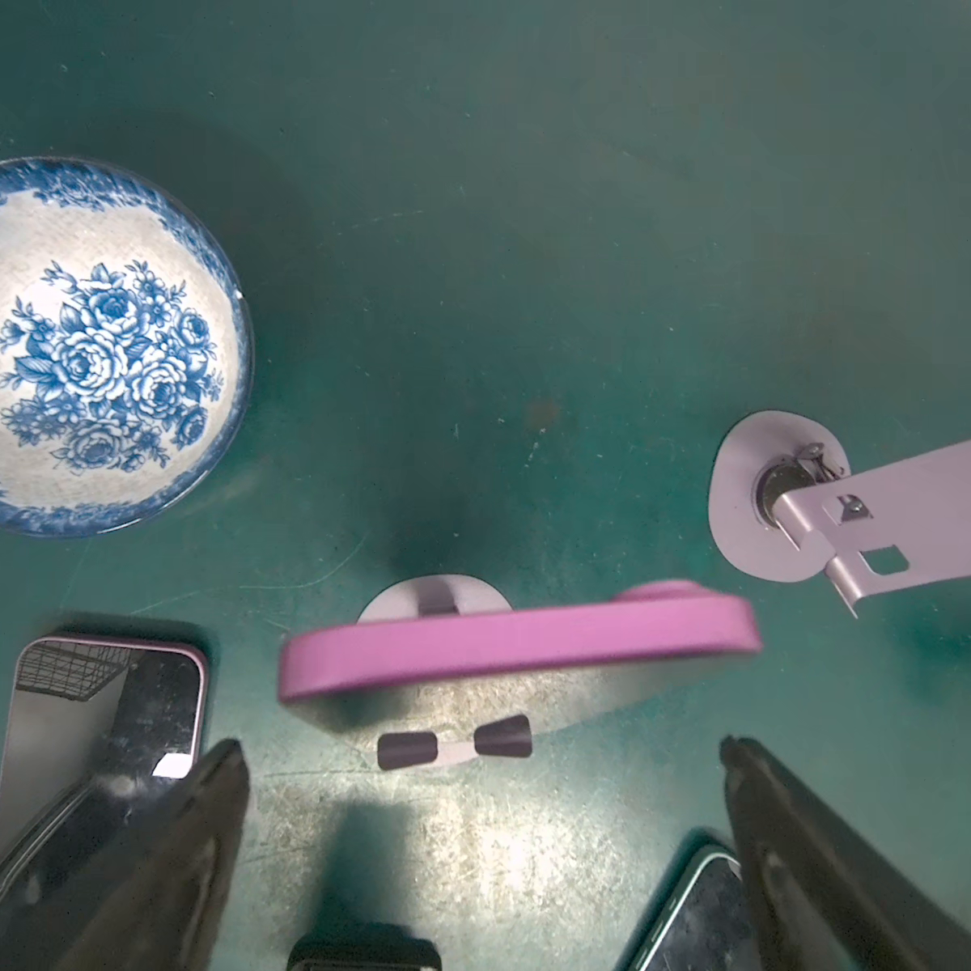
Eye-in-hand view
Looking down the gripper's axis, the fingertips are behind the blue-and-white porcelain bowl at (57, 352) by 15.2 centimeters.
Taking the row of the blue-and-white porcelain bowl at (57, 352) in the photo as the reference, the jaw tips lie below it.
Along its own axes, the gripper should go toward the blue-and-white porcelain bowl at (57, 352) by 17.1 centimeters to the left and 2.9 centimeters up.
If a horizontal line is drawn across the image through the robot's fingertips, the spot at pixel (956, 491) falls above it.
